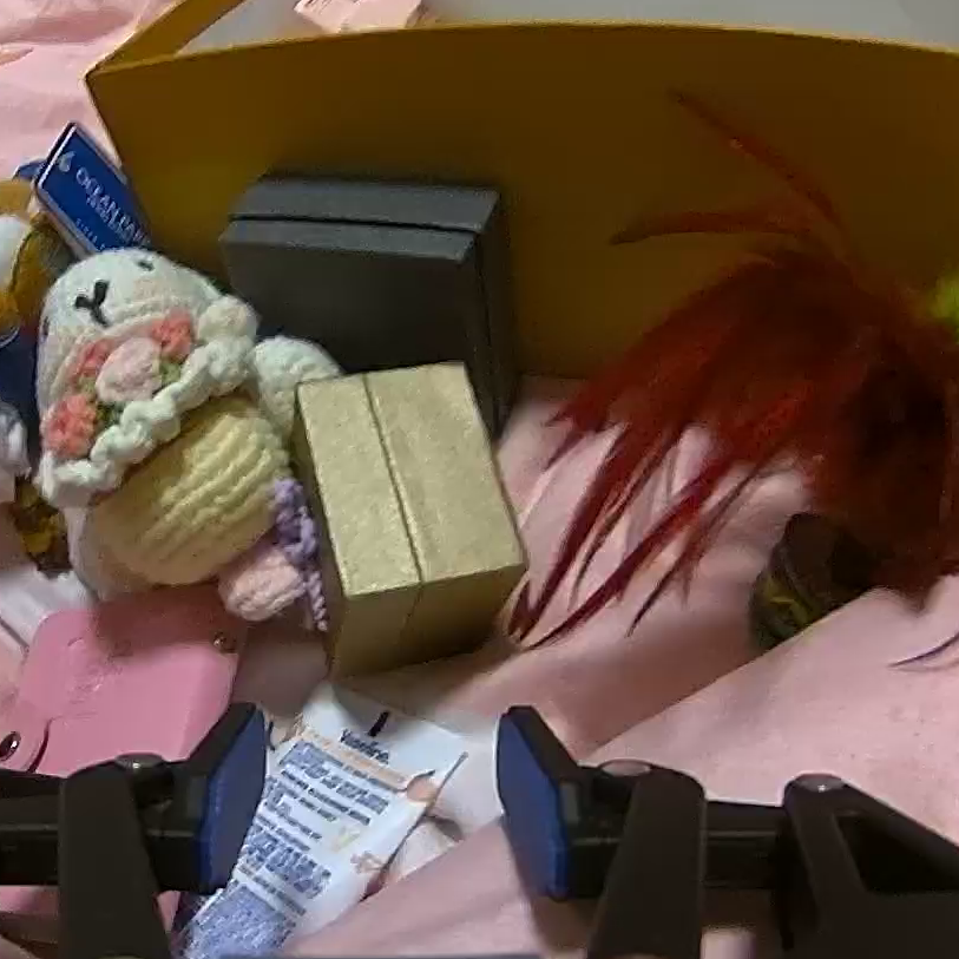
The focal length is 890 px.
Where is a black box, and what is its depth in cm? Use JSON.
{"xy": [375, 275], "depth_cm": 22.1}
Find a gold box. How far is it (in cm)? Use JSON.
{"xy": [409, 512], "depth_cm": 20.3}
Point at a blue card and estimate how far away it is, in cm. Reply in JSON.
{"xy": [91, 192], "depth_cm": 27.2}
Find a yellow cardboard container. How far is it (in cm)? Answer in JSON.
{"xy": [634, 157], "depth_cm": 20.2}
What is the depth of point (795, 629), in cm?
18.2
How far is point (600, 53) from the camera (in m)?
0.184
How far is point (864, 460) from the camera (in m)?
0.140
